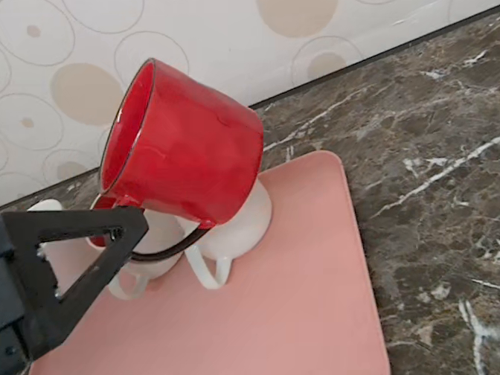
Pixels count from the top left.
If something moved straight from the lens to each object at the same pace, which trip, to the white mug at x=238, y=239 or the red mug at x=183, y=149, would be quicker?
the red mug
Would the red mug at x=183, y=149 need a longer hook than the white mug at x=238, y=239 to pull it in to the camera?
no
